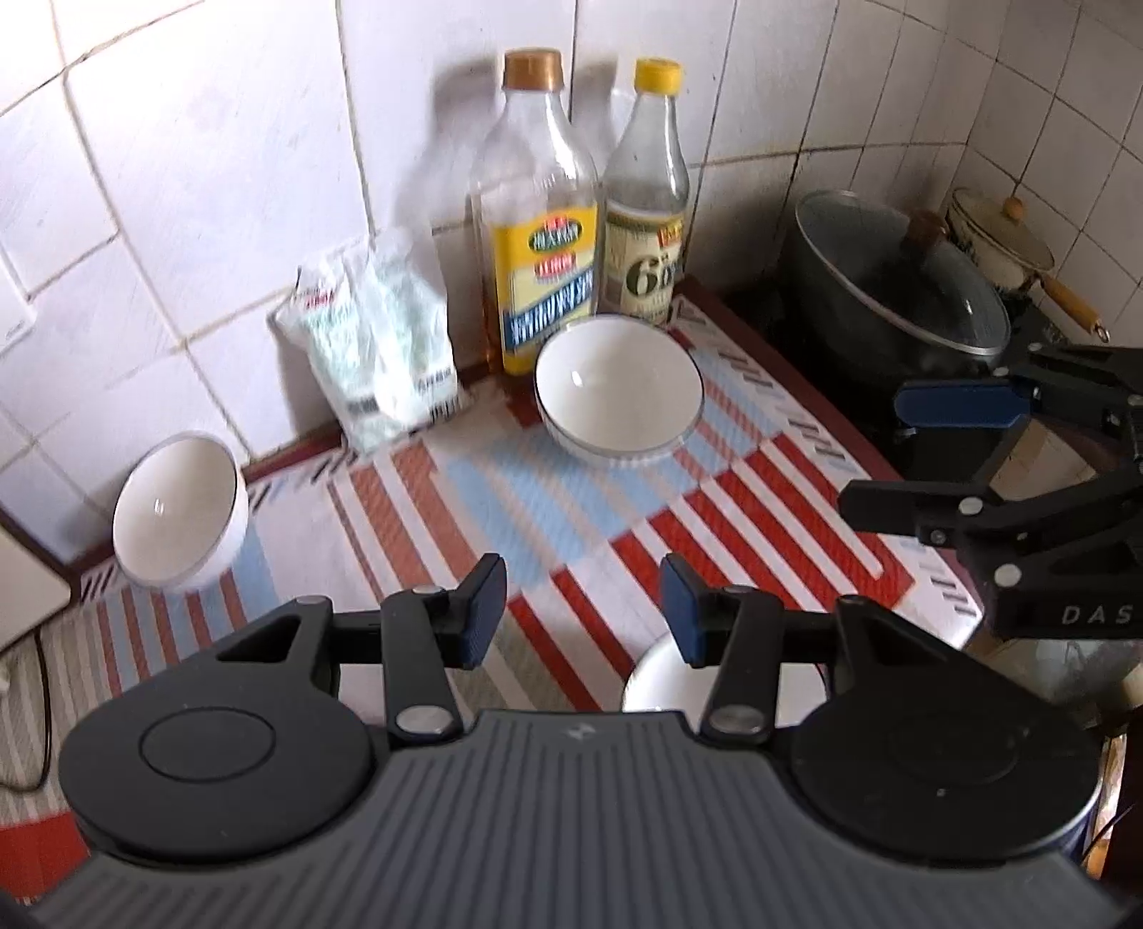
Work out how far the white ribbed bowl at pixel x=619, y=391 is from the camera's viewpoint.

40.1 cm

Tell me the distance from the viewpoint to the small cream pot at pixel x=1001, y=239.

55.9 cm

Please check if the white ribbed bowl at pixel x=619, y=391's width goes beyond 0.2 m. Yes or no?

No

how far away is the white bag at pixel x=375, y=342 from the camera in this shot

34.4 cm

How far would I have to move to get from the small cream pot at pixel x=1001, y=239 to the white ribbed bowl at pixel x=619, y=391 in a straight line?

66.9 cm

